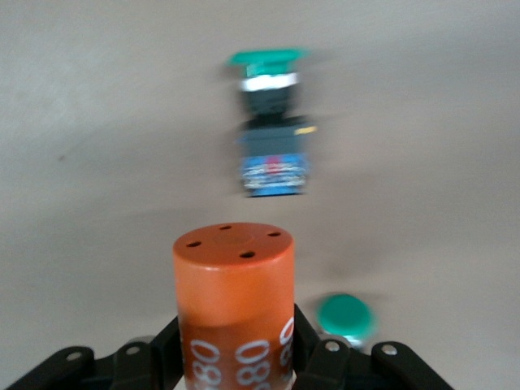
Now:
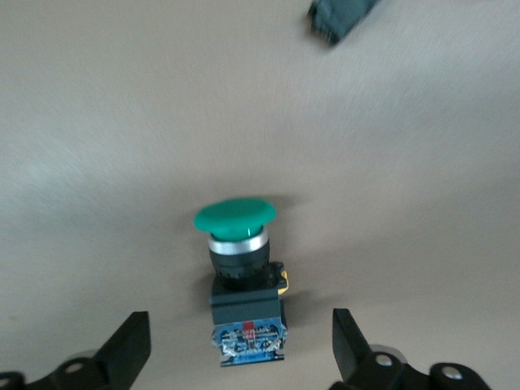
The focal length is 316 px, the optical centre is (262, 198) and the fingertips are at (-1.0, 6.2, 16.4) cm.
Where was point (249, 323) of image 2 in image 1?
[275, 157]
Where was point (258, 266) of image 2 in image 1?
[287, 103]
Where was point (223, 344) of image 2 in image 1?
[249, 177]
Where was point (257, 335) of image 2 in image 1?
[281, 169]
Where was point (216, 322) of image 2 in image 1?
[244, 155]
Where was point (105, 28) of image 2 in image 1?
out of view
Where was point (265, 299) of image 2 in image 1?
[291, 136]
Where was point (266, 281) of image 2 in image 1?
[294, 120]
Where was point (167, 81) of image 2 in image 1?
out of view
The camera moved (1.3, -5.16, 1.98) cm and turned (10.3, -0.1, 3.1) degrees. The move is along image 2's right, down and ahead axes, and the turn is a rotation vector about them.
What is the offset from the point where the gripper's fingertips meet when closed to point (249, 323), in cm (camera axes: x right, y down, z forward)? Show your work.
Same point in image 1: (275, 157)
Lens distortion: small
Corrected for the turn = (275, 157) rotated by (-10.3, 0.1, -3.1) degrees = (275, 213)
Disparity in y = 213 - 323 = -110 px
Pixels from centre = 213 - 198 = 15 px
Depth = (focal length × move down - pixels from centre × move ahead) / disparity = (316 × (-5.16) - 15 × 1.98) / (-110) = (-1630.56 - 29.7) / (-110) = -1660.26 / (-110) = 15.1 cm
Right of the camera = (x - centre x) × depth / focal length = (249 - 262) × 15.1 / 316 = -0.6 cm
Down from the camera = (y - centre y) × depth / focal length = (323 - 198) × 15.1 / 316 = 6.0 cm
From the fingertips = (right, down, depth) - fingertips = (-0.6, 6.0, 15.1) - (-1.0, 6.2, 16.4) = (0.4, -0.2, -1.3) cm
Would the fingertips close on that exact spot? yes
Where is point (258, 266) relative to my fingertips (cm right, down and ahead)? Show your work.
Same point in image 1: (287, 103)
Lens distortion: small
Corrected for the turn = (287, 103) rotated by (-10.3, 0.1, -3.1) degrees = (283, 161)
Disparity in y = 161 - 266 = -105 px
Pixels from centre = 161 - 198 = -37 px
Depth = (focal length × move down - pixels from centre × move ahead) / disparity = (316 × (-5.16) - (-37) × 1.98) / (-105) = (-1630.56 - (-73.26)) / (-105) = -1557.3 / (-105) = 14.8 cm
Right of the camera = (x - centre x) × depth / focal length = (258 - 262) × 14.8 / 316 = -0.2 cm
Down from the camera = (y - centre y) × depth / focal length = (266 - 198) × 14.8 / 316 = 3.2 cm
From the fingertips = (right, down, depth) - fingertips = (-0.2, 3.2, 14.8) - (-1.0, 6.2, 16.4) = (0.8, -3.0, -1.6) cm
Would the fingertips close on that exact spot? no
